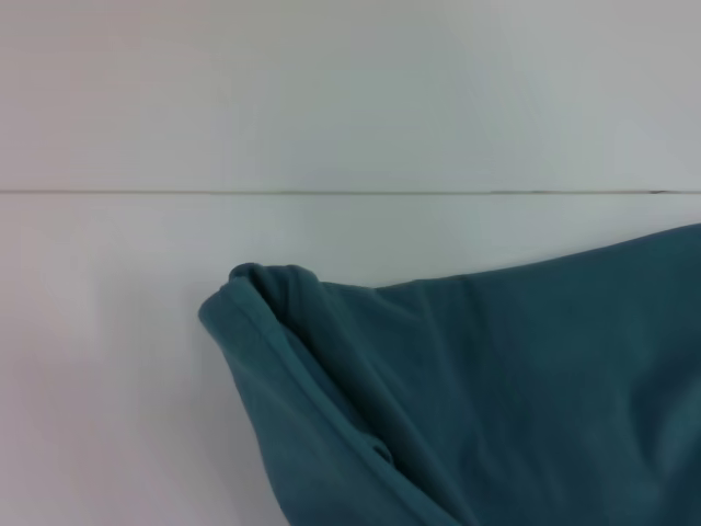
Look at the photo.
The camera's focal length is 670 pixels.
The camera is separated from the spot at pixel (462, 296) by 14 inches.
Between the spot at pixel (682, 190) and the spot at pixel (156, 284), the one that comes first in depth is the spot at pixel (156, 284).
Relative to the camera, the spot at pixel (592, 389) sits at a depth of 14 inches.
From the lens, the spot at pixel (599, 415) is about 14 inches away.
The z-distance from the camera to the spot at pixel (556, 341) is 14 inches.
